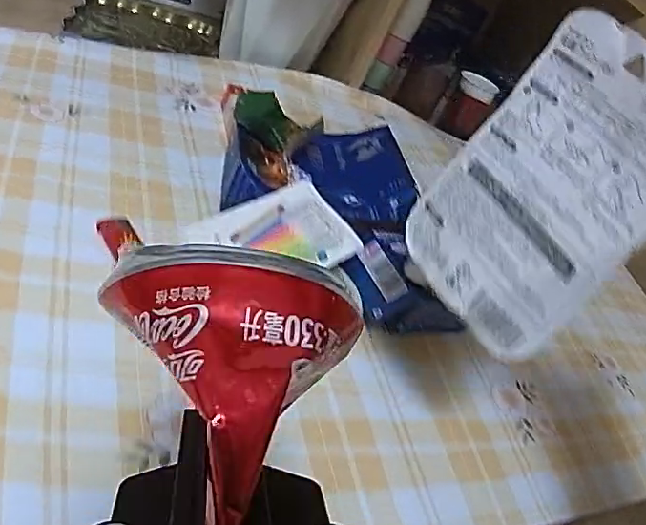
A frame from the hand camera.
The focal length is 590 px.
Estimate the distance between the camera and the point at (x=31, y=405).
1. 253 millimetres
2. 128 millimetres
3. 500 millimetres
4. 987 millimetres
1.
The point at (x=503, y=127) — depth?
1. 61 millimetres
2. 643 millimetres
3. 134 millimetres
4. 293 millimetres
4.
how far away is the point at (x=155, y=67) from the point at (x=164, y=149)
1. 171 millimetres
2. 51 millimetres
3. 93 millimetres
1.
